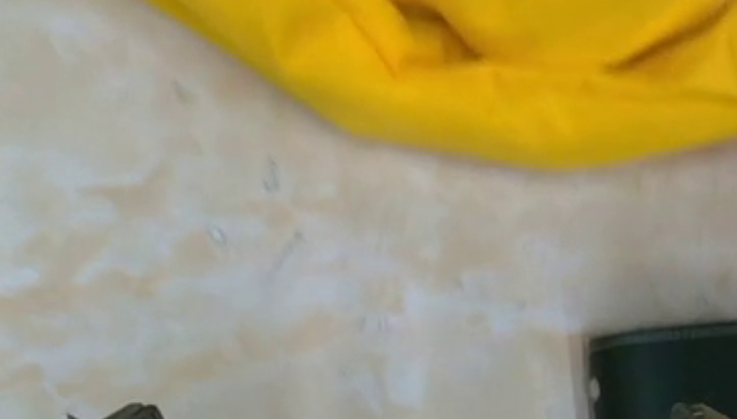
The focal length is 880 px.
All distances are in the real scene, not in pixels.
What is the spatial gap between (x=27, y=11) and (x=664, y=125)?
0.647 ft

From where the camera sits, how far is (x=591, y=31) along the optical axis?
0.867 feet

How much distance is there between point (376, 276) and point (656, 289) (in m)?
0.098

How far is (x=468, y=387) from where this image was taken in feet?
0.896

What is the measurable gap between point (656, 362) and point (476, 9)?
0.121 meters

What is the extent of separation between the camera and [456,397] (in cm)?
27.2

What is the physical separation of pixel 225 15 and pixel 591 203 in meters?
0.134

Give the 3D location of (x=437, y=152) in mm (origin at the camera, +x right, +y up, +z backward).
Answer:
(23, 18, -295)

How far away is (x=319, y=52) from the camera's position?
0.854ft

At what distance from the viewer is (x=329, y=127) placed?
0.290 meters

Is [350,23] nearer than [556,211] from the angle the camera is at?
Yes

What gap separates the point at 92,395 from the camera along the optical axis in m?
0.252

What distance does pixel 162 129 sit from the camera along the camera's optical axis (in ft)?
0.916

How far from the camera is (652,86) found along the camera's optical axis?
10.43 inches

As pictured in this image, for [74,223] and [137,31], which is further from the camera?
[137,31]

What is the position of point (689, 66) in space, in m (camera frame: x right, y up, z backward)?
(0.096, 0.042, -0.265)

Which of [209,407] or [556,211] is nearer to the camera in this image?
[209,407]

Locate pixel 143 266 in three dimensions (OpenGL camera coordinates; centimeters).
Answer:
(-6.6, -1.7, -26.6)

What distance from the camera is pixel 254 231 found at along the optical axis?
0.903 feet

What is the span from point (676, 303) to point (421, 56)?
4.75 inches
